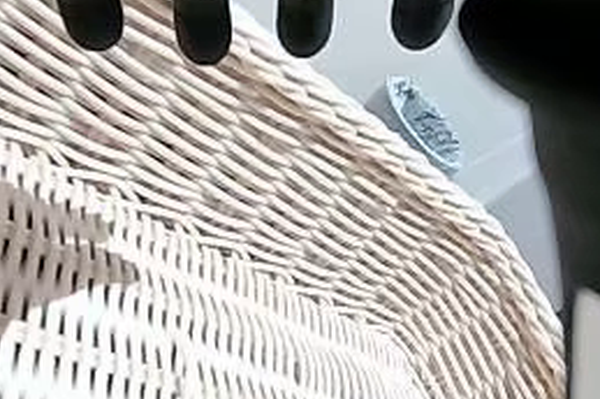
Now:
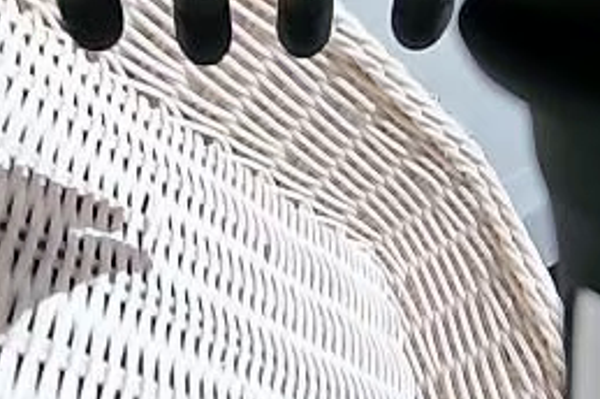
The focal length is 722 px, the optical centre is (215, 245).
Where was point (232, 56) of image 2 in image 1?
[249, 168]
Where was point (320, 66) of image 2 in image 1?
[340, 167]
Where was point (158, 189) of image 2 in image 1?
[187, 331]
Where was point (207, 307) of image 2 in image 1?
out of view
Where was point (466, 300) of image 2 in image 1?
[495, 384]
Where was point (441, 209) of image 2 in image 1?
[461, 288]
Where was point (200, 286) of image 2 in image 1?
out of view
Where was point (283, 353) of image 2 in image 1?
out of view
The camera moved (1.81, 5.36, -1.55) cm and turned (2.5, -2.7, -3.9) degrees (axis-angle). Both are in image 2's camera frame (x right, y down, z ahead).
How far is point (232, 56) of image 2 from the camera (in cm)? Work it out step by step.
Same point in image 1: (249, 168)
Lens distortion: small
With the camera's turn undone = (249, 168) rotated by (-2.5, 2.7, 3.9) degrees = (287, 203)
Shift in y = 203 - 56 = 147 px
Pixels from centre = 203 - 245 = -42 px
Depth = (focal length * move down - pixels from centre * move ahead) / shift = (722 * 5.36 - (-42) * (-1.55)) / 147 = (3869.92 - 65.1) / 147 = 3804.82 / 147 = 25.9 cm
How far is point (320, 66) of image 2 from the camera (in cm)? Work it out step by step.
Same point in image 1: (340, 167)
Lens distortion: small
With the camera's turn undone = (340, 167) rotated by (-2.5, 2.7, 3.9) degrees = (379, 208)
Shift in y = 208 - 66 = 142 px
Pixels from centre = 208 - 245 = -37 px
Depth = (focal length * move down - pixels from centre * move ahead) / shift = (722 * 5.36 - (-37) * (-1.55)) / 142 = (3869.92 - 57.35) / 142 = 3812.57 / 142 = 26.8 cm
